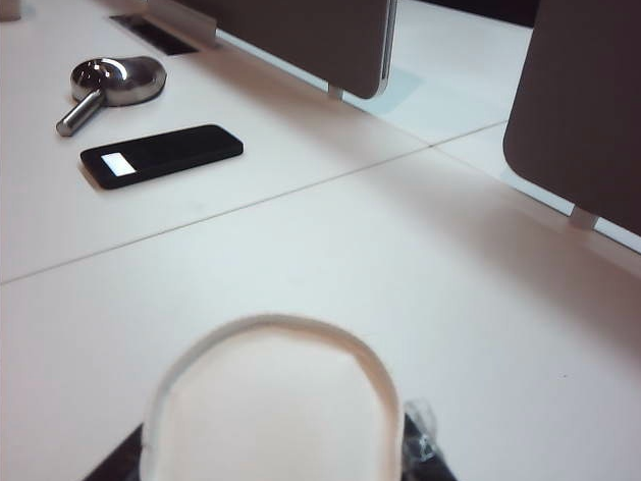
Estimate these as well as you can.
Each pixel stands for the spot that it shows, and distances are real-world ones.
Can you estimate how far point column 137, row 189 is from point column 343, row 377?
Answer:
17.0 inches.
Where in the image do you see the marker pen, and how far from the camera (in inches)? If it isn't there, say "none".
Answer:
none
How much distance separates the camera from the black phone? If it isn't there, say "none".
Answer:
20.3 inches.
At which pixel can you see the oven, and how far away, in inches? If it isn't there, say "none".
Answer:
none
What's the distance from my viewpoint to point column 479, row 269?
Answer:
15.6 inches.
